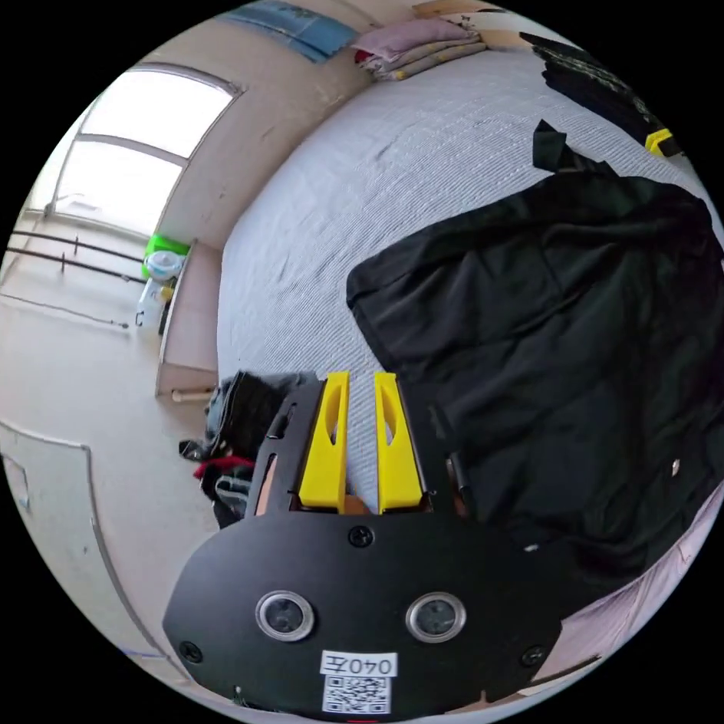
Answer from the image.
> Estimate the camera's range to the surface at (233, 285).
about 921 millimeters
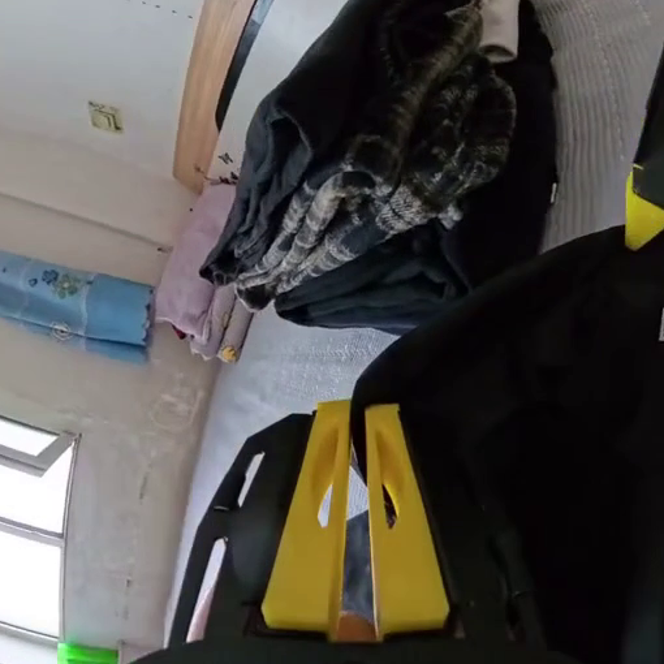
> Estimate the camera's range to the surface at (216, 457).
about 1238 millimeters
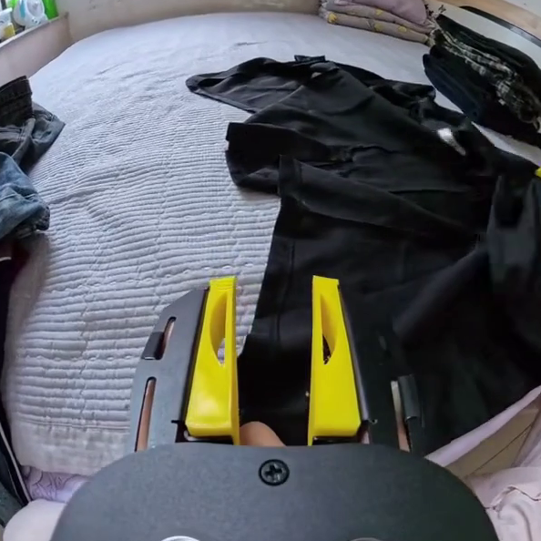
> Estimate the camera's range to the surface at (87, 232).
about 243 millimeters
